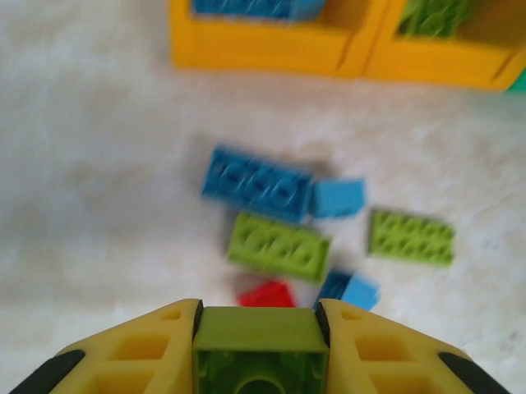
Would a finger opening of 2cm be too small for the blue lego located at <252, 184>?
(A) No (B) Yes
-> B
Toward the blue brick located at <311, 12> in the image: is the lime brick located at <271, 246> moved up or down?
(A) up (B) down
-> A
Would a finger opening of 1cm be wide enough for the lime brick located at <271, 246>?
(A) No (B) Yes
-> A
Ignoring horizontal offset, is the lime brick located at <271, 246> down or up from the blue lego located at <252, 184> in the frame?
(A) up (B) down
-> B
